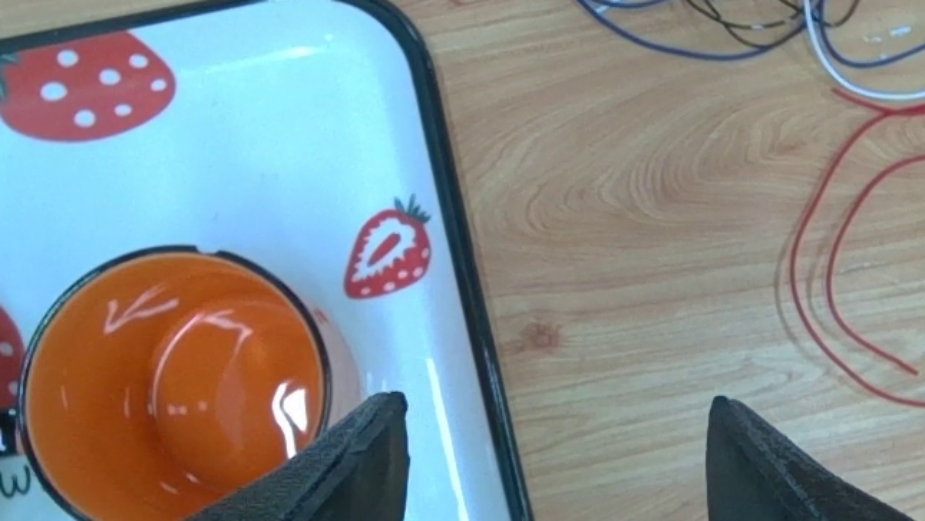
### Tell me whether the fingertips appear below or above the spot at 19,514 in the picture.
Above

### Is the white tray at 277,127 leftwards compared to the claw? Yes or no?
Yes

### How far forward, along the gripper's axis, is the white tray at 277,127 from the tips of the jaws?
0.204 meters

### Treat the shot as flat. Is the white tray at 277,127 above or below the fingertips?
Above

